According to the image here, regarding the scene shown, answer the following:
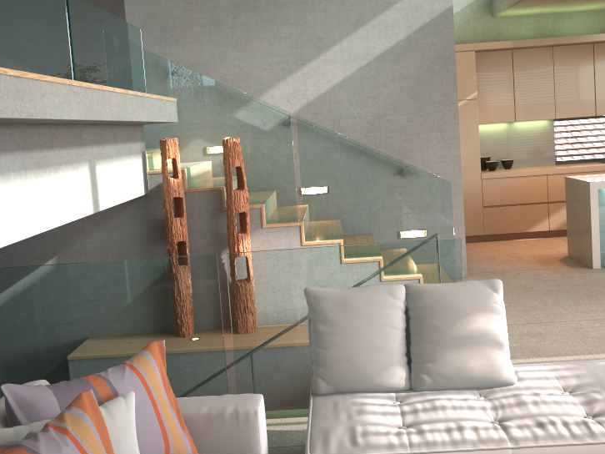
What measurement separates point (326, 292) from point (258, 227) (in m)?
2.73

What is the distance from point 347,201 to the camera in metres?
6.25

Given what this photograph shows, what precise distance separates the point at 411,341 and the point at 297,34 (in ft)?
15.1

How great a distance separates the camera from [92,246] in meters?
6.30

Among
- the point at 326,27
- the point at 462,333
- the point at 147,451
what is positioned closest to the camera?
the point at 147,451

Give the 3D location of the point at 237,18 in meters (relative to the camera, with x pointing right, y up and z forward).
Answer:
(-0.65, 2.11, 7.37)

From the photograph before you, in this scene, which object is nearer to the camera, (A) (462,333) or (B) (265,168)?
(A) (462,333)

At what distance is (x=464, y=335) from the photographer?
3444 millimetres

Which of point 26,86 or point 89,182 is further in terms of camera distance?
point 89,182

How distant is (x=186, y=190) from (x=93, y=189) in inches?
57.8

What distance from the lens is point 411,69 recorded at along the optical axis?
24.2 feet

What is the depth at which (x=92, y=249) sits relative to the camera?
248 inches

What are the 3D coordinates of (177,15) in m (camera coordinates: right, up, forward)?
(-1.26, 2.14, 7.38)

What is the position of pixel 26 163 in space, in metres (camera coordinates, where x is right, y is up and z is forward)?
(-1.41, 0.32, 3.75)

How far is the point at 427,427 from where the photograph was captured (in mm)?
3043

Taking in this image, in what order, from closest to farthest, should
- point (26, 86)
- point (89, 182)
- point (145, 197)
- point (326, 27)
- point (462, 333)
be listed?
1. point (26, 86)
2. point (462, 333)
3. point (89, 182)
4. point (145, 197)
5. point (326, 27)

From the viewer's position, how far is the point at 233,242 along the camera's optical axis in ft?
19.8

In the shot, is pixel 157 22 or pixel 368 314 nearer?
pixel 368 314

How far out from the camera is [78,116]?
3707 millimetres

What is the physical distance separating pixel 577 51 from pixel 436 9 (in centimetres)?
313

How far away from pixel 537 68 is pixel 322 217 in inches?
189

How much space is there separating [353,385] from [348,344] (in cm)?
20

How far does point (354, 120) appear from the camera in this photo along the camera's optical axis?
294 inches
